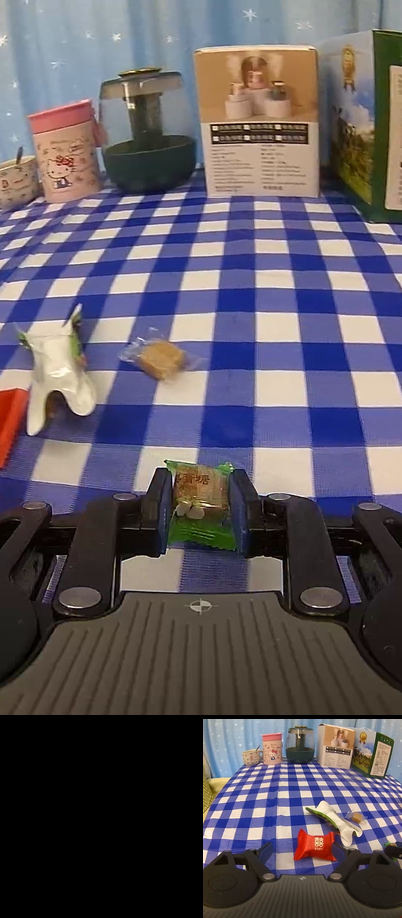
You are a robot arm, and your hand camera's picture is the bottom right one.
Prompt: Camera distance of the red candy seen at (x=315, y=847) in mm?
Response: 153 mm

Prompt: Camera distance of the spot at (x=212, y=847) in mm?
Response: 159 mm

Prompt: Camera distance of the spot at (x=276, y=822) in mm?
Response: 213 mm

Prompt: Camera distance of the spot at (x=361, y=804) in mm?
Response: 265 mm

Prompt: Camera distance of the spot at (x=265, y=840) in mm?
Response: 183 mm

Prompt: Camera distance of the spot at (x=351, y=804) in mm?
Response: 262 mm

